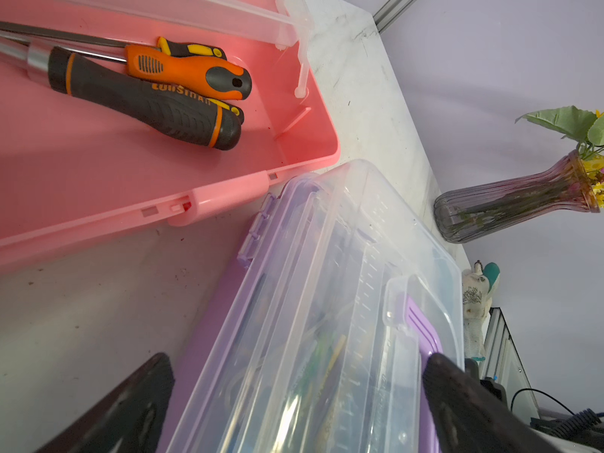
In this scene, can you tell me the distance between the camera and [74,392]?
0.459 feet

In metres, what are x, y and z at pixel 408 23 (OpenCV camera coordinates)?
(0.249, -0.444, 0.584)

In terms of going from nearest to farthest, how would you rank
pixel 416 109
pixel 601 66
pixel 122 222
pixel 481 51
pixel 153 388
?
1. pixel 153 388
2. pixel 122 222
3. pixel 601 66
4. pixel 481 51
5. pixel 416 109

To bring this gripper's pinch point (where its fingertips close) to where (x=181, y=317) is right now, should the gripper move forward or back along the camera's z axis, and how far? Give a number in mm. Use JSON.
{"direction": "forward", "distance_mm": 85}

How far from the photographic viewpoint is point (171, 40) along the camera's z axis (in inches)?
8.61

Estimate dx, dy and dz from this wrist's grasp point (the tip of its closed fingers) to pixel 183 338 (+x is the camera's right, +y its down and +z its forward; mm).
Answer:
(-84, 24, 83)

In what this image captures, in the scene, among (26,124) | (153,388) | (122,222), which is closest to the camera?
(153,388)

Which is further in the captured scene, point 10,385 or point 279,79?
point 279,79

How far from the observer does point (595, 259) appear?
0.505 metres

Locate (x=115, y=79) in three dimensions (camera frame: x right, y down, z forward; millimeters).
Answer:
(-123, -90, 166)

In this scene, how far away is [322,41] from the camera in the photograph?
15.64 inches

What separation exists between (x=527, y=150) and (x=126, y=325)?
28.13 inches

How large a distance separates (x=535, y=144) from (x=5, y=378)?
76.7 centimetres

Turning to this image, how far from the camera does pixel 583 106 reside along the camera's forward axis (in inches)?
17.96

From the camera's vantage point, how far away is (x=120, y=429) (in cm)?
7.0

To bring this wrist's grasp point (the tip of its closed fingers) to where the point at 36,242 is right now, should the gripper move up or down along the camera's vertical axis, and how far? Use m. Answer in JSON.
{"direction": "up", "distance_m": 0.044}

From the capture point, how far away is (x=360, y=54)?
0.477 m

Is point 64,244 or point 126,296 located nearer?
point 64,244

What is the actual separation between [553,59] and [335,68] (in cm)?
41.9

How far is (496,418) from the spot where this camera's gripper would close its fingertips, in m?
0.058

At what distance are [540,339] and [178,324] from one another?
821mm

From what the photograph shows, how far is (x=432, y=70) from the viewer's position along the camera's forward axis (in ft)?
1.916

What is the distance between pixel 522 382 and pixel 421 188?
1.825ft

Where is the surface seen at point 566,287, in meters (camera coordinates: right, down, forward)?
(0.577, 0.125, 0.551)

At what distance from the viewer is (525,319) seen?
622 millimetres

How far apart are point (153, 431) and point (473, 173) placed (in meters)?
0.711

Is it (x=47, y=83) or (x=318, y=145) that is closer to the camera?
(x=47, y=83)
